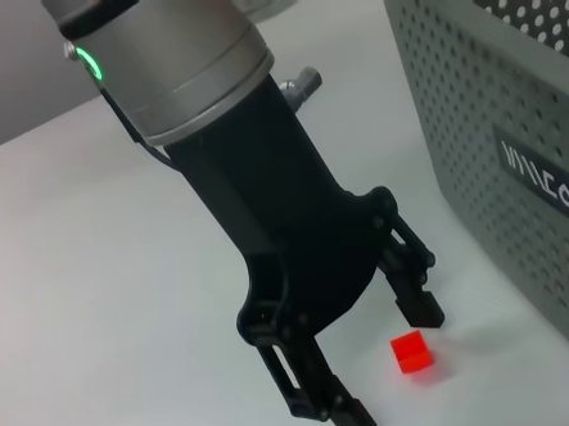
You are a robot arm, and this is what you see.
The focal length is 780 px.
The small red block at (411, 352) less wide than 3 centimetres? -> yes
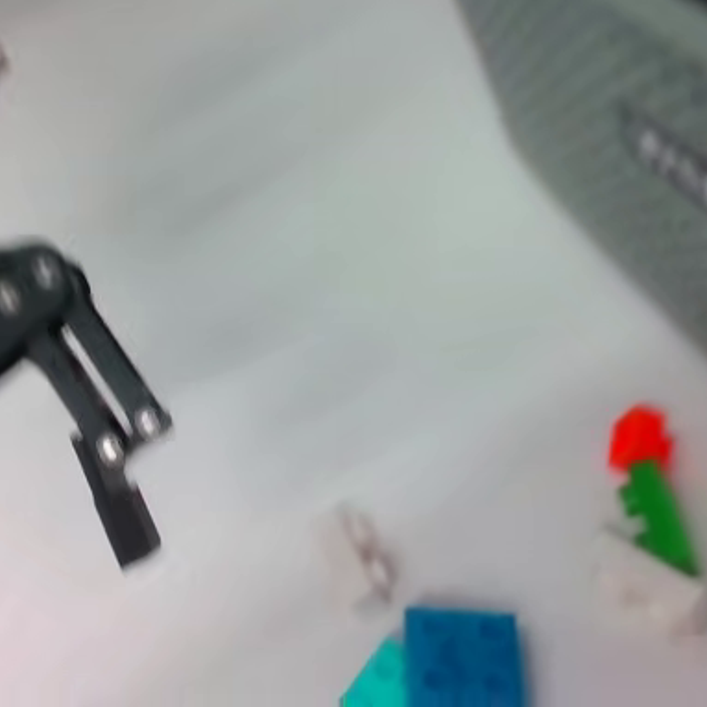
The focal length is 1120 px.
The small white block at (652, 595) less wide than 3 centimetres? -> yes
